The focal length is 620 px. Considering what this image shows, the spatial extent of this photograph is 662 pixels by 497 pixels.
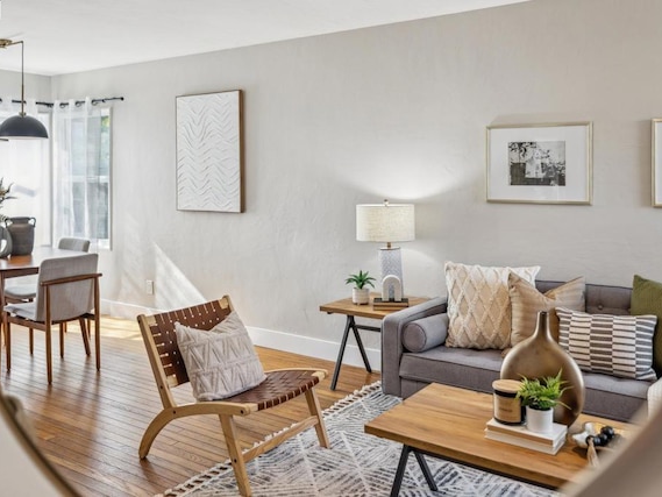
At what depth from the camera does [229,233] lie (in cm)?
340

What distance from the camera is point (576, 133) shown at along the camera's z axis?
6.86 feet

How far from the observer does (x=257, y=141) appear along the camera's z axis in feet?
10.7

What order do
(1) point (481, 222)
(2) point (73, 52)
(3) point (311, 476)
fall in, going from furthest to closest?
(2) point (73, 52), (1) point (481, 222), (3) point (311, 476)

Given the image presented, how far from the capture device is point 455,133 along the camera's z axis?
2620 mm

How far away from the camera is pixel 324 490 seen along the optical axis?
65.6 inches

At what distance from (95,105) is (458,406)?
10.3ft

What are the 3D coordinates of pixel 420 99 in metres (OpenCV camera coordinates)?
(0.39, -0.65, 2.70)

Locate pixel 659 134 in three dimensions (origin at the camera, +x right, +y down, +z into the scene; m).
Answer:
(0.77, -0.27, 1.47)

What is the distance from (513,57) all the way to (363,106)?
74 cm

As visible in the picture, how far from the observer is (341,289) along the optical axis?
3.00 m

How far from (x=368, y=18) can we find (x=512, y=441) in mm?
1944

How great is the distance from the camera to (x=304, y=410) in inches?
91.2

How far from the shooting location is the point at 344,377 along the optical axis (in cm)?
274

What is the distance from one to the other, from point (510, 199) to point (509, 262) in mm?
254

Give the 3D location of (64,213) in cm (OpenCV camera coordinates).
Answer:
(-174, -23, 398)

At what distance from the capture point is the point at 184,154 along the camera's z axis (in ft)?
11.6

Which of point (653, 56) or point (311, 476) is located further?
point (311, 476)

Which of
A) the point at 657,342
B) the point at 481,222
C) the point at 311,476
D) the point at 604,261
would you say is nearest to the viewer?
the point at 657,342

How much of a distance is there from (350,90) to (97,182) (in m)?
1.92

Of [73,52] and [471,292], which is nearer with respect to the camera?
[471,292]

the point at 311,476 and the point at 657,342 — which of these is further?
the point at 311,476

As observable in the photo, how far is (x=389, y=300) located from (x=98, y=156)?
232 centimetres
